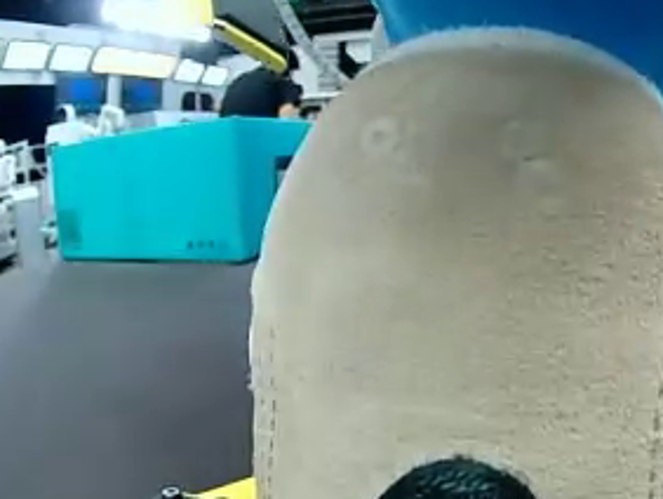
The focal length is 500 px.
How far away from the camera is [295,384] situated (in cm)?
7.1

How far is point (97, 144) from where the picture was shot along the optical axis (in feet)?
1.72

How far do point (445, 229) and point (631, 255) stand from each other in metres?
0.03

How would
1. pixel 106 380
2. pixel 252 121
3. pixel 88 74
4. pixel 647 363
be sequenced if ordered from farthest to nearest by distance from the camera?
pixel 88 74
pixel 252 121
pixel 106 380
pixel 647 363

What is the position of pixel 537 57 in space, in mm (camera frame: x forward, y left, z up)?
(63, -27, 28)

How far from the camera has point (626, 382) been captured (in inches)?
2.06

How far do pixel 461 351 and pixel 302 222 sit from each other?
0.03 metres

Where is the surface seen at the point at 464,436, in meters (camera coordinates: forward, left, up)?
(0.057, -0.016, -0.023)

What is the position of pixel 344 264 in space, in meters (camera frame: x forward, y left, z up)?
(0.069, -0.002, -0.002)

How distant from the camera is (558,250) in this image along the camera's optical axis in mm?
57

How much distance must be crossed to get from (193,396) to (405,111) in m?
0.20

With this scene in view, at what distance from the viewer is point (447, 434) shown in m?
0.06

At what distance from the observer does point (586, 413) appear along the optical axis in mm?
53

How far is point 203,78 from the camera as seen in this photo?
6.79m

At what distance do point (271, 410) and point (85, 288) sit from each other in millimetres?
435

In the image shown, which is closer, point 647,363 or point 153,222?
point 647,363

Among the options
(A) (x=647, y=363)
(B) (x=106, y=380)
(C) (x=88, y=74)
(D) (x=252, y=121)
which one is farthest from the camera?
(C) (x=88, y=74)

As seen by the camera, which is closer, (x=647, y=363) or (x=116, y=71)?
(x=647, y=363)

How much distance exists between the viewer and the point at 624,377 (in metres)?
0.05

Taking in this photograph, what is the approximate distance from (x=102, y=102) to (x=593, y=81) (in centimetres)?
664.5

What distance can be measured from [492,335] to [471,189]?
0.02 meters

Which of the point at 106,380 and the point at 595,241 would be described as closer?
the point at 595,241

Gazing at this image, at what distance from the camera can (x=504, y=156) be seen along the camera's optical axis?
0.201 ft
